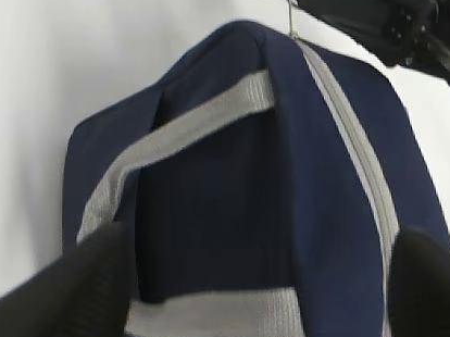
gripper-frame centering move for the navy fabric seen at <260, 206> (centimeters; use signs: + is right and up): -0.1, -3.4
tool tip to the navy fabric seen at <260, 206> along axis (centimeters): 10.2
